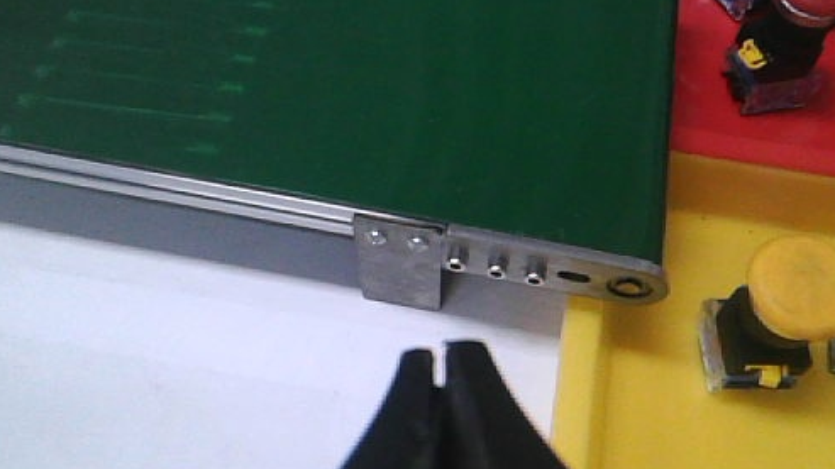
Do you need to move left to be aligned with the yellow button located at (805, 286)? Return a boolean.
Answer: false
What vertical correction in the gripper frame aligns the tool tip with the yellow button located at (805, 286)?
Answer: down by 58 millimetres
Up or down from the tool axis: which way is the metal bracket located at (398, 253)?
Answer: down
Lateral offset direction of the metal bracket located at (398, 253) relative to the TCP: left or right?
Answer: left
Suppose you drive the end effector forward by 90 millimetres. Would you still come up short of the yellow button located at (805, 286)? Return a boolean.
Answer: true
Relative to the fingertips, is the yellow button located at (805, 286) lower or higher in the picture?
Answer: higher
